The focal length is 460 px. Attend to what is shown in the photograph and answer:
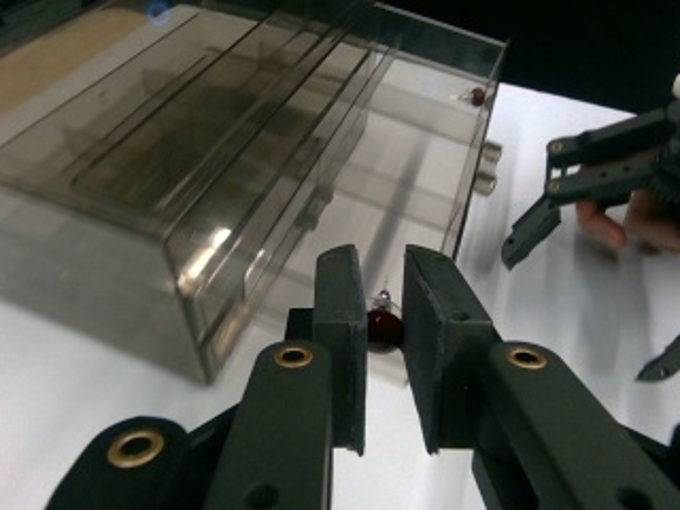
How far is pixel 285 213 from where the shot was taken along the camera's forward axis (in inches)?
9.48

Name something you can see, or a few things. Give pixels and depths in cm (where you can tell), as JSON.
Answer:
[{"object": "small dark red knob", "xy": [383, 326]}, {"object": "box", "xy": [103, 213], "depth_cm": 14.5}]

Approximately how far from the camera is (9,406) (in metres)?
0.203

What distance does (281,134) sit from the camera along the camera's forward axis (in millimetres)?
211

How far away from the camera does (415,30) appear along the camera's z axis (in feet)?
0.963

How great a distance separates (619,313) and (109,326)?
0.895 ft

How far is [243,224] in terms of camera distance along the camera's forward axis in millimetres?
193

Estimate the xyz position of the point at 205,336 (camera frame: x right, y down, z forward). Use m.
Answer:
(-0.056, 0.034, 0.190)

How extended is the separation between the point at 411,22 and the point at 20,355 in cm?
28.9

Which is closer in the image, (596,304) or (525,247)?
(525,247)

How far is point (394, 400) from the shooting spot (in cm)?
22.0

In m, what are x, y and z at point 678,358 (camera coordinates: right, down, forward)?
(0.144, 0.044, 0.194)

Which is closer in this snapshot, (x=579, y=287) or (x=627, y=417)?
(x=627, y=417)

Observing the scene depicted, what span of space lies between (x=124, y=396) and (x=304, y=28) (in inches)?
9.61

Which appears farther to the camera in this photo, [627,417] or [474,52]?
[474,52]

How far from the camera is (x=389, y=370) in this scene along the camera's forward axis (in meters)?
0.230

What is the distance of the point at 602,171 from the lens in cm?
22.6

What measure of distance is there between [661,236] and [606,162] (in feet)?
0.213
